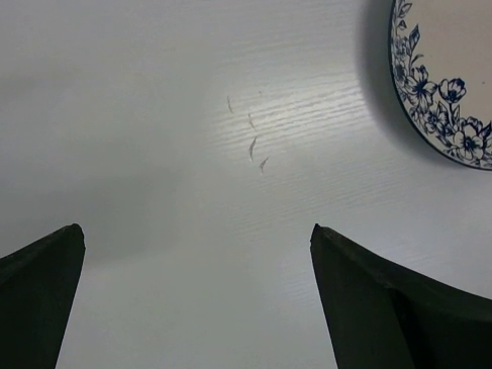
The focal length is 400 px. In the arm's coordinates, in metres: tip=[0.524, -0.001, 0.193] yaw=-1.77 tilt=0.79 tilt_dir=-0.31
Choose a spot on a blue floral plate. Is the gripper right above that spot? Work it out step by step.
Blue floral plate: at (463, 12)
Going straight down, the gripper lands at: (179, 189)
Error right in the picture ≈ 0.234 m
Error up in the picture ≈ 0.143 m
Picture right, in the arm's axes = (cos(yaw), sin(yaw)) = (cos(-1.77), sin(-1.77)) = (-0.198, -0.980)
Picture up, in the arm's axes = (-sin(yaw), cos(yaw)) = (0.980, -0.198)
Move = error right × picture right + error up × picture up = 0.234 × (-0.198, -0.980) + 0.143 × (0.980, -0.198) = (0.094, -0.258) m
Goal = tip + move = (0.524, -0.001) + (0.094, -0.258) = (0.618, -0.259) m
Length of the move = √(0.094² + (-0.258)²) = 0.275 m
Lined up (within 0.02 m)? 0.275 ≥ 0.02, so no
